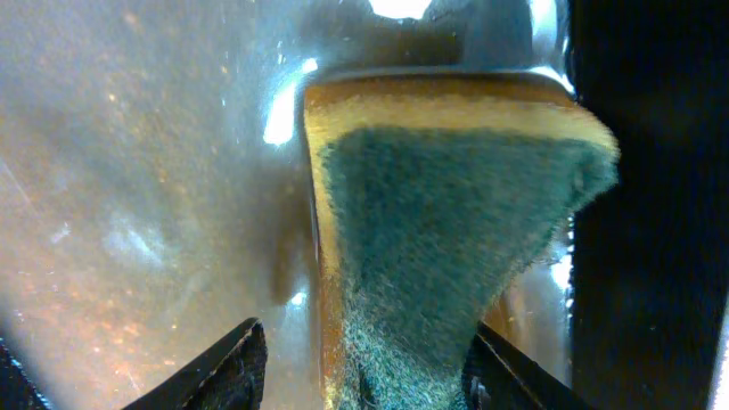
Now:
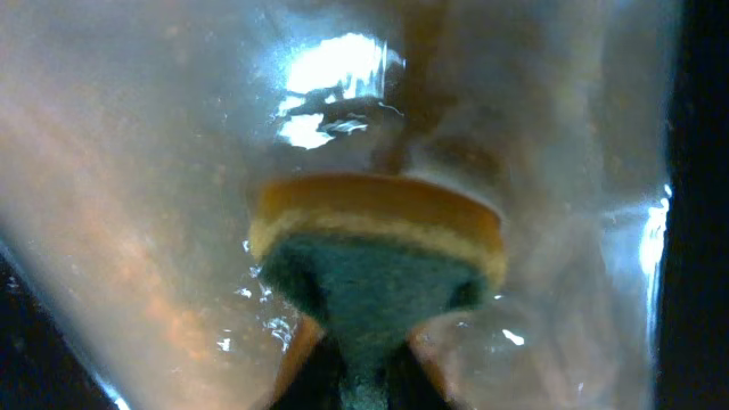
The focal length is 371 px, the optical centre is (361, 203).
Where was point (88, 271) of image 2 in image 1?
[40, 288]
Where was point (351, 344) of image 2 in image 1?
moved
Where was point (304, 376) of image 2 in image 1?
on the gripper
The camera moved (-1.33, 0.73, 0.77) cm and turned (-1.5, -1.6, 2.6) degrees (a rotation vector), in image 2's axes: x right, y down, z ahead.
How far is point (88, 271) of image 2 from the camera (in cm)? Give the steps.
In image 1: (40, 288)
Lens distortion: small
Without the rotation = (40, 288) rotated by (1.5, 1.6, -2.6) degrees = (63, 290)
Disparity in x = 63 - 88 = -25 px
Pixels from centre = 63 - 361 = -298 px
Depth = (focal length * move right - pixels from centre * move ahead) / disparity = (371 * (-1.33) - (-298) * 0.77) / (-25) = (-493.43 - (-229.46)) / (-25) = -263.97 / (-25) = 10.6 cm
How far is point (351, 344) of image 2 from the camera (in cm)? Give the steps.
In image 1: it moved, so can't triangulate
Depth by eye: about 8.0 cm
